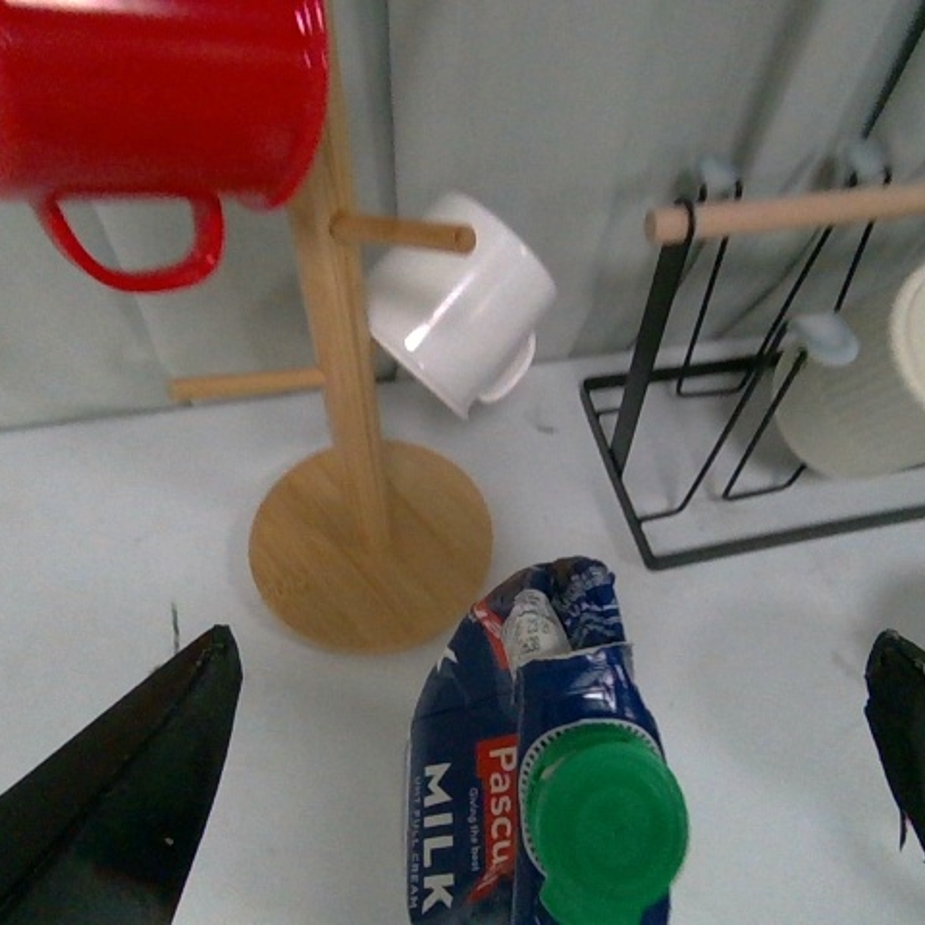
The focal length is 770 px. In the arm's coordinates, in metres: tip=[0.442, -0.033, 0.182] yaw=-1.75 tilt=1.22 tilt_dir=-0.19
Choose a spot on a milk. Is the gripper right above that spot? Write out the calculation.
Milk: at (527, 773)
Where the gripper would land: (485, 864)
Gap right in the picture: about 0.005 m
Gap up in the picture: about 0.002 m
Picture right, in the arm's axes = (cos(yaw), sin(yaw)) = (cos(-1.75), sin(-1.75)) = (-0.178, -0.984)
Picture up, in the arm's axes = (-sin(yaw), cos(yaw)) = (0.984, -0.178)
Move = gap right * picture right + gap up * picture up = 0.005 * (-0.178, -0.984) + 0.002 * (0.984, -0.178) = (0.001, -0.005) m
Goal = tip + move = (0.442, -0.033) + (0.001, -0.005) = (0.443, -0.038) m
Distance to move = sqrt(0.001^2 + (-0.005)^2) = 0.005 m
Lined up (within 0.02 m)? 0.005 < 0.02, so yes
